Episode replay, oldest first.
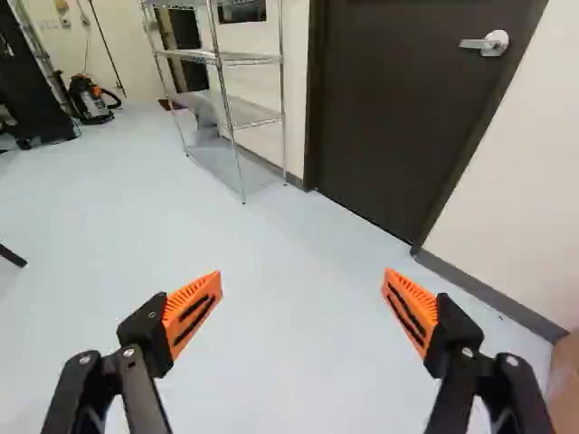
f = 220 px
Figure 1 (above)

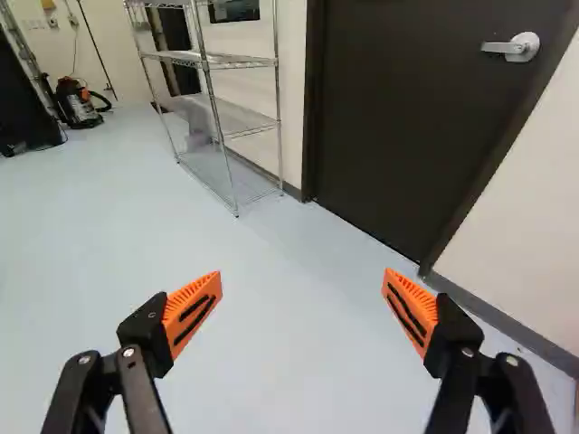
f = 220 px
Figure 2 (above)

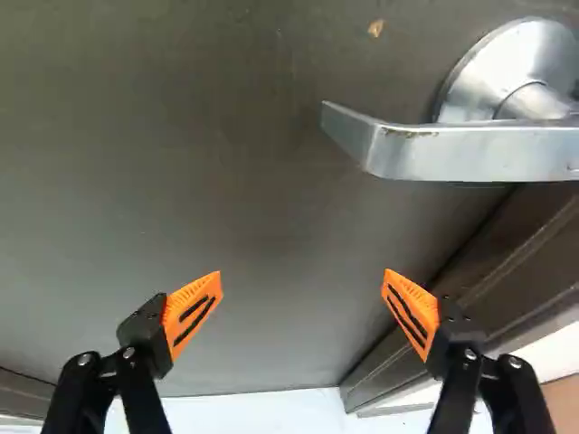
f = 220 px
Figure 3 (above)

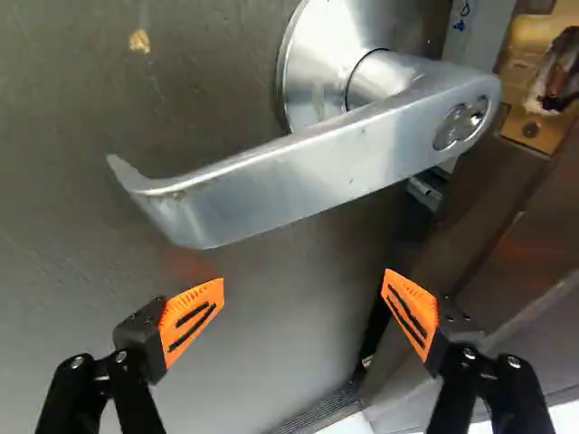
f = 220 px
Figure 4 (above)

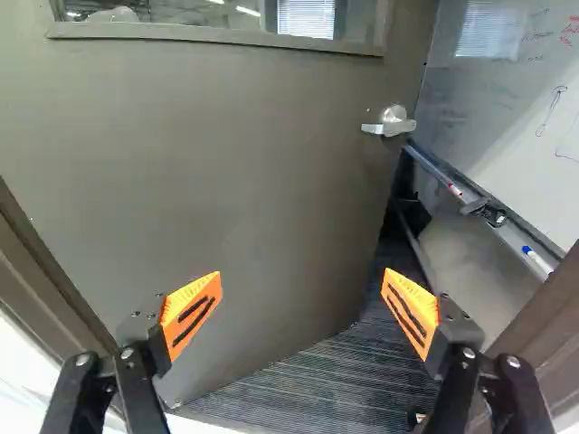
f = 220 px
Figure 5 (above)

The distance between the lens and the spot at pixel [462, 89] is 1.1 m.
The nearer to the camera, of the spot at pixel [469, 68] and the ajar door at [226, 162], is the ajar door at [226, 162].
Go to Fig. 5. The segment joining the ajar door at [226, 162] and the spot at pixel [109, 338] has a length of 0.6 m.
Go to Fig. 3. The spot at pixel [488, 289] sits 0.2 m from the camera.
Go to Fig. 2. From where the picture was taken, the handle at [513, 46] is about 0.6 m away.
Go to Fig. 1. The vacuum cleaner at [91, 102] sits 2.8 m from the camera.
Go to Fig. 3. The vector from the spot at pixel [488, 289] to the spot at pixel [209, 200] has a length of 0.3 m.
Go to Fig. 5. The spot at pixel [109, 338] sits 0.6 m from the camera.
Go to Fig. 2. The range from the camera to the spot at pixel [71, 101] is 2.6 m.
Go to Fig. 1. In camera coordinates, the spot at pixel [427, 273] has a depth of 1.2 m.
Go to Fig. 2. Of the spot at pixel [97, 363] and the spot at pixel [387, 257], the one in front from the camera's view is the spot at pixel [97, 363].
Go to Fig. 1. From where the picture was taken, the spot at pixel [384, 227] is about 1.4 m away.
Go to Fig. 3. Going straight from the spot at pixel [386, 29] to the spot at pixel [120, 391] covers 0.2 m.
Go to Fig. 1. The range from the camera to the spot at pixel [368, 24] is 1.0 m.
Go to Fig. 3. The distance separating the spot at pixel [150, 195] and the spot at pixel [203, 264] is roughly 0.1 m.
